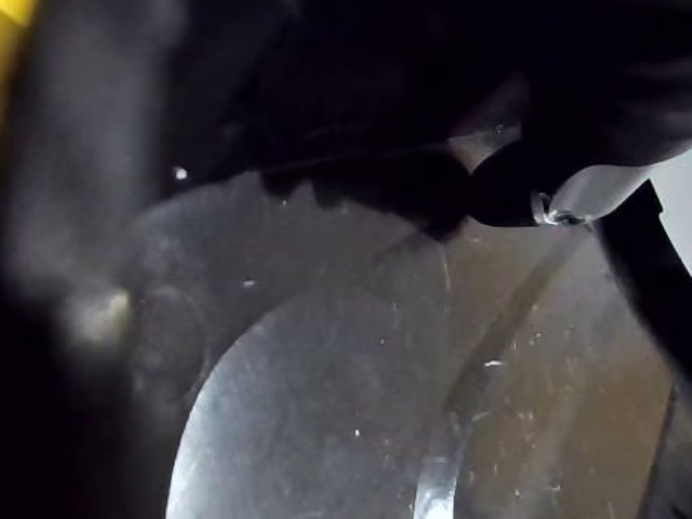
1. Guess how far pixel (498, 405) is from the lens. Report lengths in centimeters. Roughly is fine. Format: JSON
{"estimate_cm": 11}
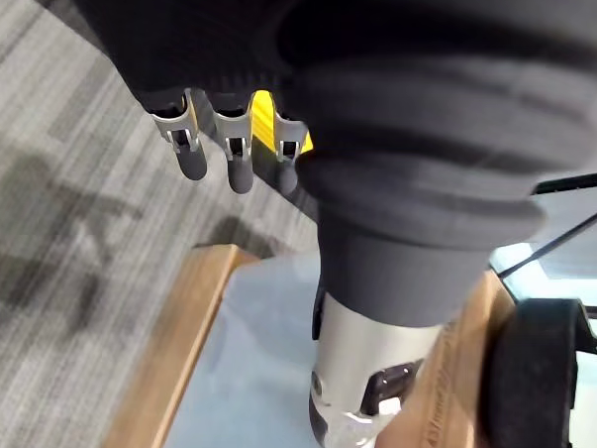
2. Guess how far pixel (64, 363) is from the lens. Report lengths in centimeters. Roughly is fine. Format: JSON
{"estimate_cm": 47}
